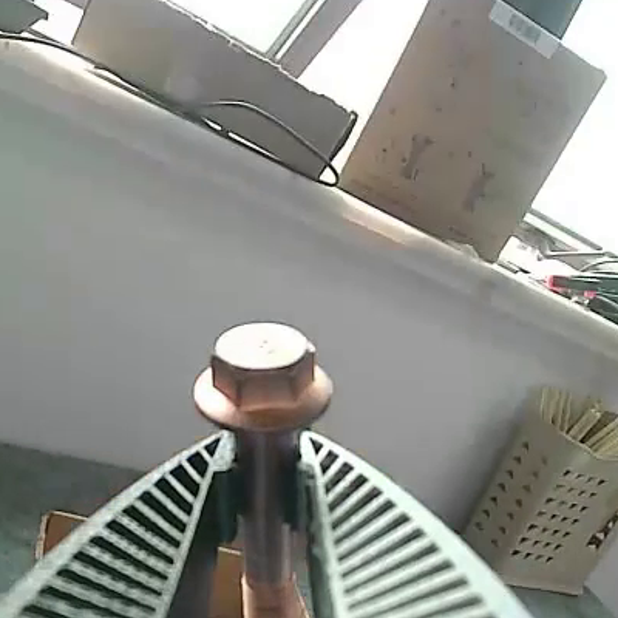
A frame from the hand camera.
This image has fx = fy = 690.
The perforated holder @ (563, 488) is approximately 13.9 centimetres in width.
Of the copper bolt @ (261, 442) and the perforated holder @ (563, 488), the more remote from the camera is the perforated holder.
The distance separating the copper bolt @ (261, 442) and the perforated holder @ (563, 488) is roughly 61.8 centimetres.
